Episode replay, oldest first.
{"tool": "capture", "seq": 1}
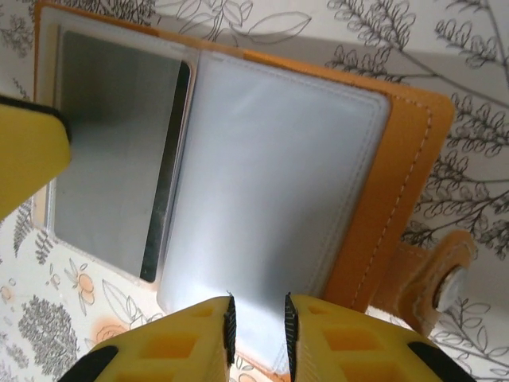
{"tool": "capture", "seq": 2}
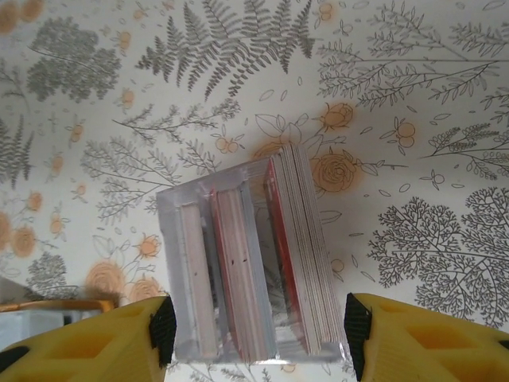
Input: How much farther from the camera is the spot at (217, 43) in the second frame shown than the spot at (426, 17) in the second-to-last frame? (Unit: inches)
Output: 6.7 inches
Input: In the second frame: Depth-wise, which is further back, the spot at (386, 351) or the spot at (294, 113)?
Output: the spot at (294, 113)
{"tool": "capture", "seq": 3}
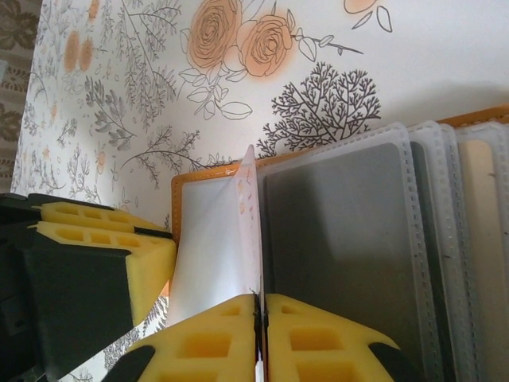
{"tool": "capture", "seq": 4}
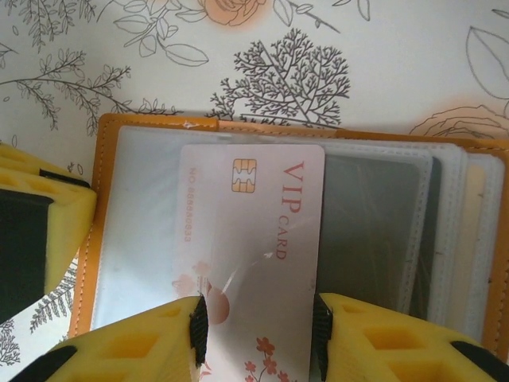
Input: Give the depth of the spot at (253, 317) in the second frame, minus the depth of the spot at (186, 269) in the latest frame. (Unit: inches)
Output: 1.3 inches
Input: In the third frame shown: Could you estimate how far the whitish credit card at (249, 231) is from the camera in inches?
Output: 4.8 inches
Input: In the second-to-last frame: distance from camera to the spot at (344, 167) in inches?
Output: 3.8 inches
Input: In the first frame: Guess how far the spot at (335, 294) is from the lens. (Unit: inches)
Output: 3.5 inches
